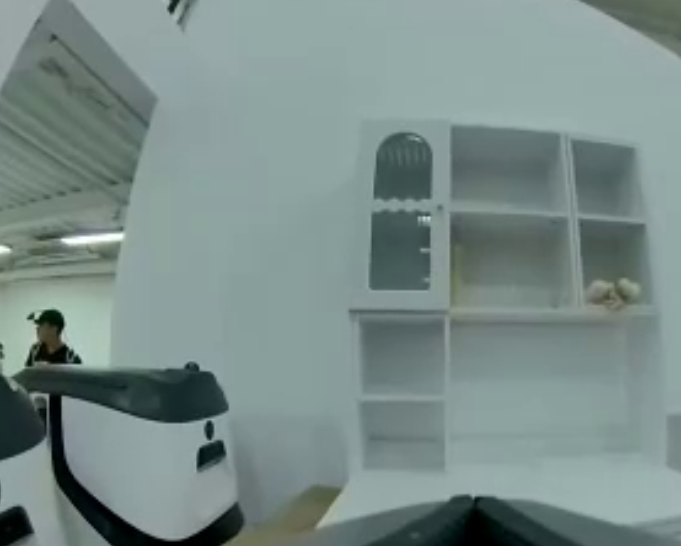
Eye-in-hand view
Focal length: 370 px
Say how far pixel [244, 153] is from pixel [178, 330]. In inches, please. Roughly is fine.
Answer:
30 inches
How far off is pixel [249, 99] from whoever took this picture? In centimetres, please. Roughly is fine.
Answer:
173 centimetres
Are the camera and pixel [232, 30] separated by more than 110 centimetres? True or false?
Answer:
true
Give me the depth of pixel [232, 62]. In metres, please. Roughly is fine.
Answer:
1.83 metres
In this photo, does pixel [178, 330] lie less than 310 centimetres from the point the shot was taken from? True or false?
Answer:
true
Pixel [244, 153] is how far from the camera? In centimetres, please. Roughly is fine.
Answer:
165 centimetres
